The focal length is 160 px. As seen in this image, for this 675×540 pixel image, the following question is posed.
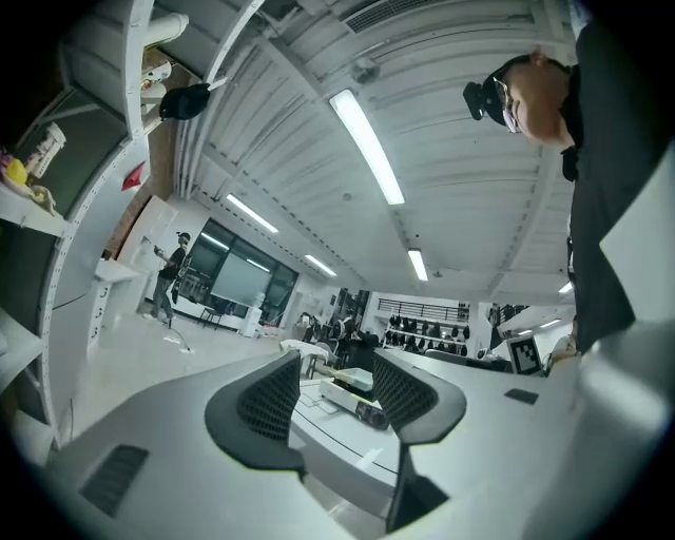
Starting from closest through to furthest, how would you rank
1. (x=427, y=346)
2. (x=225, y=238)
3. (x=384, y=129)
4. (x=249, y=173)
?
(x=384, y=129), (x=249, y=173), (x=427, y=346), (x=225, y=238)

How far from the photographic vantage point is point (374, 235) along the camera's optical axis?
3.009m

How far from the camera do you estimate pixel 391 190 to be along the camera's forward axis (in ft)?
4.958

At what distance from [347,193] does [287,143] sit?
1.086 meters

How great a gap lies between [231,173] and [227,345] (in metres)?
3.285

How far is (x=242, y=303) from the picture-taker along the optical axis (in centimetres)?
436.0

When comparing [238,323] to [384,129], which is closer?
[384,129]

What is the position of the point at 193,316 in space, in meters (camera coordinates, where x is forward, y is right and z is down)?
(3.126, -3.601, 1.106)

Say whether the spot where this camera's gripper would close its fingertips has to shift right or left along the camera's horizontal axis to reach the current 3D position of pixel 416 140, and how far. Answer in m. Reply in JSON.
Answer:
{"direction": "right", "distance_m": 0.788}

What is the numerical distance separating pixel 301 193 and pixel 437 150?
2.087 metres

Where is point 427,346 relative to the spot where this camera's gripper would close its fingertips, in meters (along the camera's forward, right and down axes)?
(3.168, 2.129, 1.687)

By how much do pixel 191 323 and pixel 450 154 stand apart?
539.6cm

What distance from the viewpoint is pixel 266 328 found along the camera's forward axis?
4563 millimetres

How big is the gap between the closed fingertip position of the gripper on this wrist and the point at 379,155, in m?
1.578

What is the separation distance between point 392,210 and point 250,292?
14.816ft

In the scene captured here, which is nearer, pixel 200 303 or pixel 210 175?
pixel 210 175

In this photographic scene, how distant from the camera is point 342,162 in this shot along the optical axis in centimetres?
178.6

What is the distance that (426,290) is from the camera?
4287 mm

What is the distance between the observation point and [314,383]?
757 mm

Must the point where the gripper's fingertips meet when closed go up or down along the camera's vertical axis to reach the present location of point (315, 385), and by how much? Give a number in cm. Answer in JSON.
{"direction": "down", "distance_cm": 54.2}

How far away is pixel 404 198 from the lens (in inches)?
62.12

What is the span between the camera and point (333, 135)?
1461 mm

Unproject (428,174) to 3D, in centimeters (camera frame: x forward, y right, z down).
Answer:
(153.0, 106.3, -114.6)

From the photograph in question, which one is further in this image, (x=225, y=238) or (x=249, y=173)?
(x=225, y=238)

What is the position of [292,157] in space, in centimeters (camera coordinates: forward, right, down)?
(187.5, -61.2, -159.2)

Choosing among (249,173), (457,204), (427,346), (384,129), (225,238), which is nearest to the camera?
(384,129)

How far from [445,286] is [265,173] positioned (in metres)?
4.858
